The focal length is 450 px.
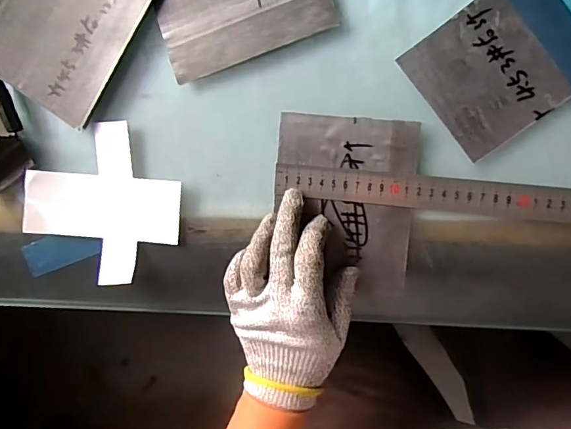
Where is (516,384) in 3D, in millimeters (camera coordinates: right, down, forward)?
(288, 211, 557)

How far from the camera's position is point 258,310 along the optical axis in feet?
1.19

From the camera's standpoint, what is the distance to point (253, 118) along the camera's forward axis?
38.7 centimetres

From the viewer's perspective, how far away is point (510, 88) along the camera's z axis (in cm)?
34.4

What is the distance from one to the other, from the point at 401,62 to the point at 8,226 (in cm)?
38.7

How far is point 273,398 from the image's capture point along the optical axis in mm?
371

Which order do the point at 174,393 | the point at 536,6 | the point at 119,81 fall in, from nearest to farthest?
the point at 536,6
the point at 119,81
the point at 174,393

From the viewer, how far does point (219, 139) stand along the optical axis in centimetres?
39.7

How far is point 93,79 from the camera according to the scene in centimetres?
39.3

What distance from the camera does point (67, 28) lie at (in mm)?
391

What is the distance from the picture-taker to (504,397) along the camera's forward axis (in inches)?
22.23

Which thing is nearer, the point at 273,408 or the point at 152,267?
the point at 273,408

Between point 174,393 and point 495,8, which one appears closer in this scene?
point 495,8

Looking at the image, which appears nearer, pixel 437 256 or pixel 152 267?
pixel 437 256

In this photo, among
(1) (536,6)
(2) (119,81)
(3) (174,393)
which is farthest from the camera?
(3) (174,393)

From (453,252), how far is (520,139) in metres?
0.10

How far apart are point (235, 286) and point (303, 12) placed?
22.9cm

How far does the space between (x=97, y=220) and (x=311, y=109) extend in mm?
214

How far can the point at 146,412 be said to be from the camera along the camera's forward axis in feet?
4.58

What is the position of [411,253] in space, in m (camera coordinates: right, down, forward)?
(0.105, 0.032, 0.374)

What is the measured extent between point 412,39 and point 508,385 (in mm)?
451

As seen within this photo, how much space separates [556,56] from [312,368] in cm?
30.9

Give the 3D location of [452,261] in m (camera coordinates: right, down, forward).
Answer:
(0.138, 0.039, 0.369)
